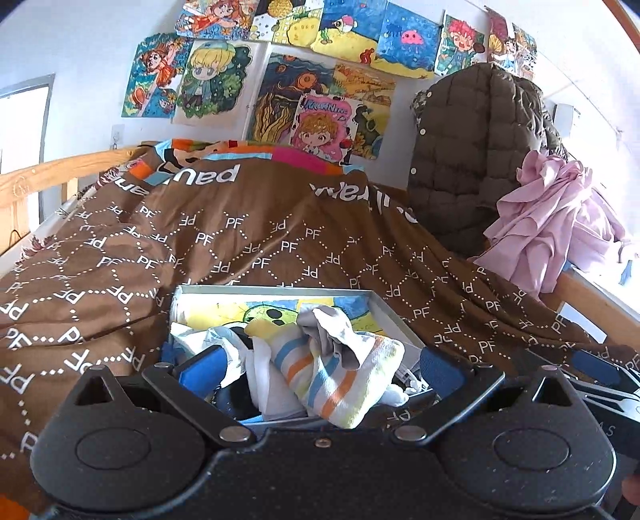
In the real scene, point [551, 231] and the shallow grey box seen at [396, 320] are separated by 40 cm, point to point.
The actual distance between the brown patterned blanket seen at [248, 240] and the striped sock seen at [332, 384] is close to 38 cm.
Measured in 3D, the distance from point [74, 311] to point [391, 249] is 60 cm.
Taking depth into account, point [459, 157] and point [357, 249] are 46 cm apart.
